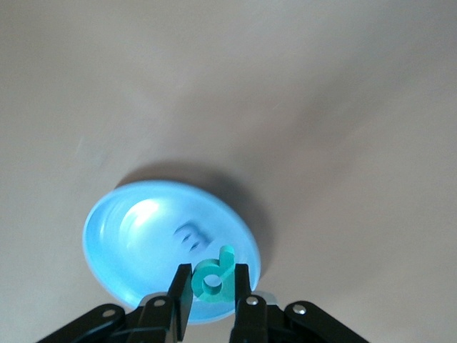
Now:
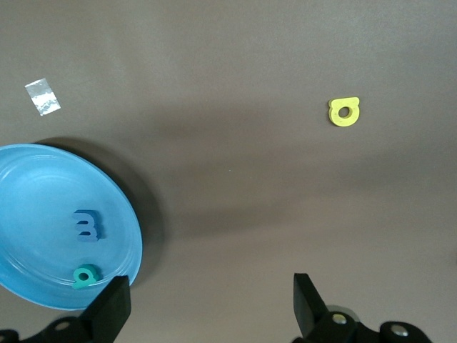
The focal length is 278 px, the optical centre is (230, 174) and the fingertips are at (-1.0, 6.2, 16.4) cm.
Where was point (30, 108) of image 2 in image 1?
[90, 169]
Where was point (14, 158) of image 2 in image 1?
[106, 214]
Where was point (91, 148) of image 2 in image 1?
[154, 168]
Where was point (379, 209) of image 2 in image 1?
out of view
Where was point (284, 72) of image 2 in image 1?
out of view
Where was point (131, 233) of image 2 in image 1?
[231, 223]
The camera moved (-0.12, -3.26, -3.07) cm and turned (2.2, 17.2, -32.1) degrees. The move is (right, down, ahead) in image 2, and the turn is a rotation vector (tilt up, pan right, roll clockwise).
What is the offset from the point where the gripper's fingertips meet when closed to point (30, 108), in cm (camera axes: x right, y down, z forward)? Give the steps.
Same point in image 1: (90, 169)
Lens distortion: small
Corrected for the turn = (90, 169) rotated by (-2.2, -17.2, 32.1) degrees = (-2, 63)
Shift in y = 63 − 108 = -45 px
Pixels from centre = 63 − 174 = -111 px
Depth = (focal length × move down − pixels from centre × move ahead) ÷ shift = (278 × (-3.26) − (-111) × (-3.07)) ÷ (-45) = (-906.28 − 340.77) ÷ (-45) = -1247.05 ÷ (-45) = 27.7 cm
Right of the camera ≈ -20.2 cm
Down from the camera ≈ -6.7 cm
From the fingertips = (right, down, depth) − fingertips = (-20.2, -6.7, 27.7) − (-1.0, 6.2, 16.4) = (-19.2, -12.9, 11.3) cm
Between the fingers? no
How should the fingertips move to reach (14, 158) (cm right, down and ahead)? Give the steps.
Same point in image 1: (106, 214)
Lens distortion: small
Corrected for the turn = (106, 214) rotated by (-2.2, -17.2, 32.1) degrees = (-16, 120)
Shift in y = 120 − 158 = -38 px
Pixels from centre = 120 − 174 = -54 px
Depth = (focal length × move down − pixels from centre × move ahead) ÷ shift = (278 × (-3.26) − (-54) × (-3.07)) ÷ (-38) = (-906.28 − 165.78) ÷ (-38) = -1072.06 ÷ (-38) = 28.2 cm
Right of the camera ≈ -22.2 cm
Down from the camera ≈ -1.7 cm
From the fingertips = (right, down, depth) − fingertips = (-22.2, -1.7, 28.2) − (-1.0, 6.2, 16.4) = (-21.2, -7.9, 11.8) cm
Between the fingers? no
